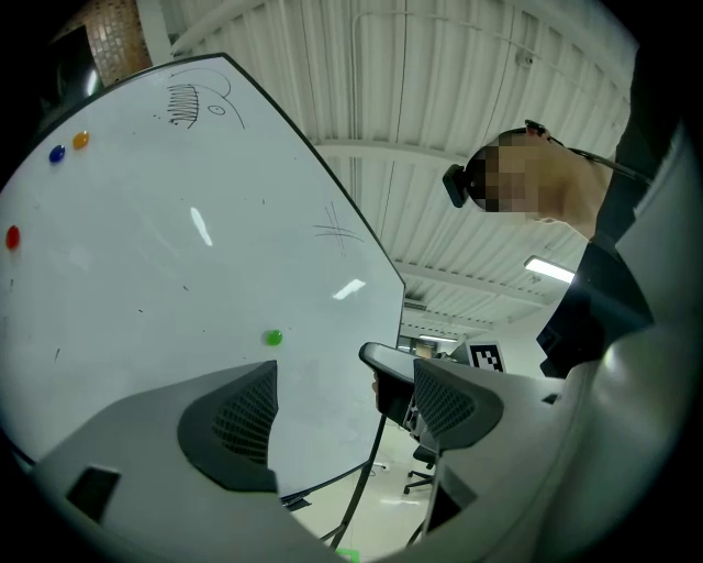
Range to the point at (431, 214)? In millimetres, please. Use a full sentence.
The camera is separated from the point at (431, 214) by 1740 mm.

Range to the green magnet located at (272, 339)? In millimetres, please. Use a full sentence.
The camera is separated from the green magnet located at (272, 339) by 277 mm.

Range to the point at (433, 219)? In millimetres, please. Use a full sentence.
The camera is separated from the point at (433, 219) by 1780 mm.

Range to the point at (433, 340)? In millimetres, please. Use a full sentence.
The camera is separated from the point at (433, 340) by 4663 mm.

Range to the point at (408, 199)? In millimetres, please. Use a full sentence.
The camera is separated from the point at (408, 199) by 1655 mm.

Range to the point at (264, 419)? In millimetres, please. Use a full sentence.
The camera is separated from the point at (264, 419) by 62 mm.

